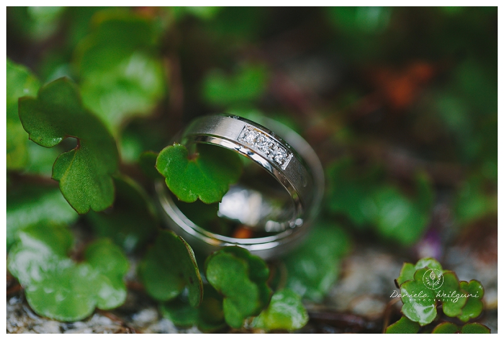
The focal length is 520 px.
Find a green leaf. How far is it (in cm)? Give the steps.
Location: (89, 150)
Edge pixels: (43, 85), (105, 208)
Span in pixels = sqrt((105 - 43)**2 + (208 - 85)**2) = 138 px
Real span ~ 1.7 cm
Depth = focal length * real span / span in pixels = 520 * 1.7 / 138 = 6.4 cm
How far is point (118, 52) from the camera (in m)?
0.087
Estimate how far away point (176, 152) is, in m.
0.062
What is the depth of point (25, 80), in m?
0.071
